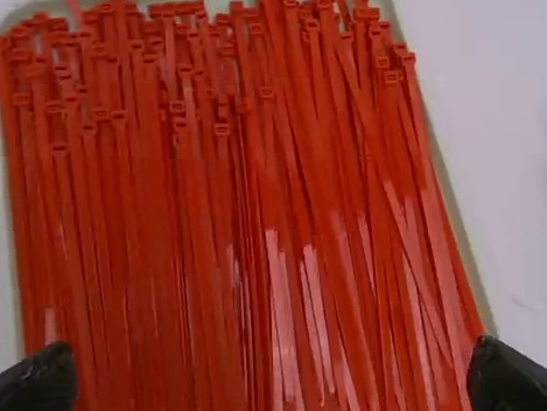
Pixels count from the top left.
**Question:** Range to the surface at (x=84, y=143)?
**Answer:** roughly 0.257 m

**Question:** Give me the depth of the surface at (x=301, y=175).
**Answer:** roughly 0.278 m

**Question:** Find the distance between the surface at (x=357, y=252) and the camera.
**Answer:** roughly 0.270 m

**Question:** Looking at this photo, what's the depth of the surface at (x=418, y=216)?
**Answer:** roughly 0.286 m

